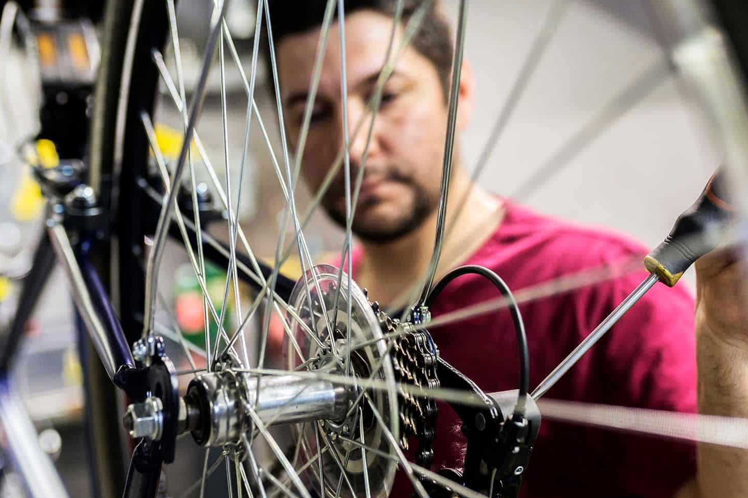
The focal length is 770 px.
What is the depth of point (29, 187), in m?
1.848
